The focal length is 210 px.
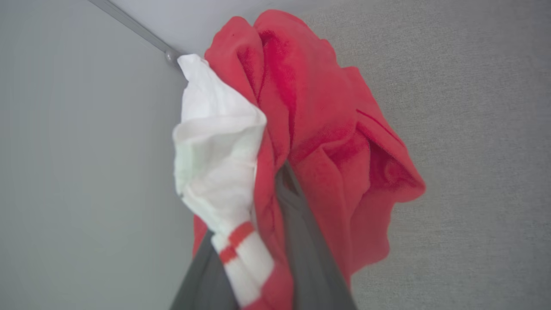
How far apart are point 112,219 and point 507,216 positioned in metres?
0.573

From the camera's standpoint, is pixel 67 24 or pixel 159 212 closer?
pixel 67 24

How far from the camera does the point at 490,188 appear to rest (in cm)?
22.7

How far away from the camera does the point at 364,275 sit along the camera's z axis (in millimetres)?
254

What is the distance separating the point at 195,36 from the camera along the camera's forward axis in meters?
0.551

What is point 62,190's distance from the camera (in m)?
0.302

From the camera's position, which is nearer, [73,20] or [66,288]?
[66,288]

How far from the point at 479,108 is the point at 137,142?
571 millimetres

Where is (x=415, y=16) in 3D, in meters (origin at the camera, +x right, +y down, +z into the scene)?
(0.198, -0.185, 0.286)

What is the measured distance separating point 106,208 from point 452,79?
1.842ft

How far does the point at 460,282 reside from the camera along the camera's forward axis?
8.94 inches

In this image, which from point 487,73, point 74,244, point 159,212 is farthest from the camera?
point 159,212

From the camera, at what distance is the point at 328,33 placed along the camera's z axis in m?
0.319

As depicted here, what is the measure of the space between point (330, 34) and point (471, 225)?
0.307m

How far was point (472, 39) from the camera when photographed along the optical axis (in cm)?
25.6

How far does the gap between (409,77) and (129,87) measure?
0.511m

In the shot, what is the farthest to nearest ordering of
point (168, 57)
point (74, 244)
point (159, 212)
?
1. point (168, 57)
2. point (159, 212)
3. point (74, 244)

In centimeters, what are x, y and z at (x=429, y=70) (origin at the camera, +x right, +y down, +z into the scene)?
(19.9, -10.0, 26.4)

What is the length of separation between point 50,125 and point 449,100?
0.548 meters

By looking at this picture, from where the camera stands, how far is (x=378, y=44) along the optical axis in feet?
0.953

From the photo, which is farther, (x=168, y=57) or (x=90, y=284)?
(x=168, y=57)

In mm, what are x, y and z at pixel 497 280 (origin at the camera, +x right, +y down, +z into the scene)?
(250, 148, 217)

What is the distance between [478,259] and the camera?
224 millimetres
